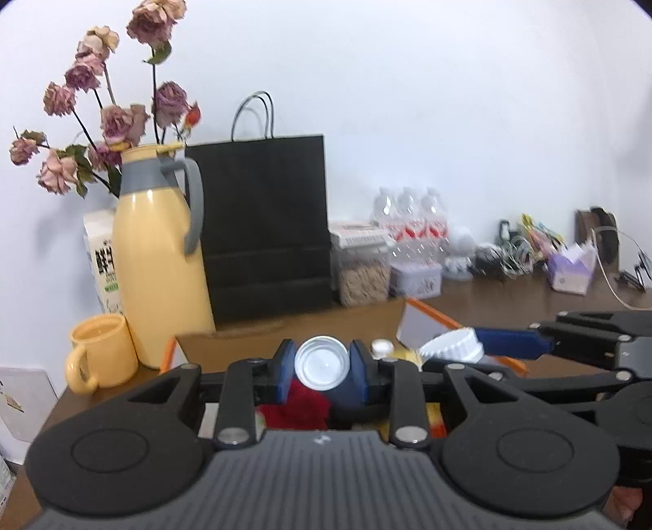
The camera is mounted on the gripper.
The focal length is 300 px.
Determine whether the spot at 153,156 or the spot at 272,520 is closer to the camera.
the spot at 272,520
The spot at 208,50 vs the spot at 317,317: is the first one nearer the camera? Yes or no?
no
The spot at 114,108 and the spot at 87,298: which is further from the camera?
the spot at 87,298
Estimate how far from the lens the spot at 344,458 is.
5.3 cm
